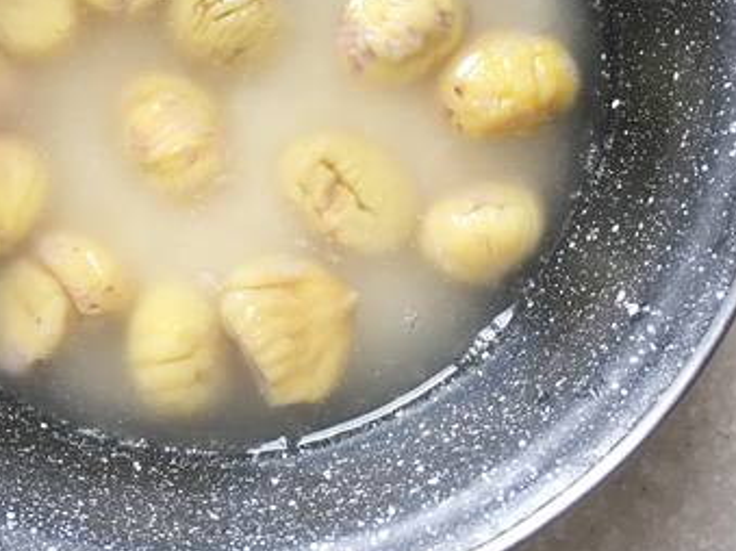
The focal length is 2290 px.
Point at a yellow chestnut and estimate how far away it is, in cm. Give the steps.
Location: (509, 83)
Edges: (441, 98), (576, 68)
Span in pixels = sqrt((576 - 441)^2 + (98 - 68)^2) = 138 px
Actual span ≈ 2.9 cm
Depth = focal length * actual span / span in pixels = 2290 * 2.9 / 138 = 48.1 cm
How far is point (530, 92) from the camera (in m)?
0.480
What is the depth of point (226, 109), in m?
0.491
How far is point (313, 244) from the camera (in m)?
0.487
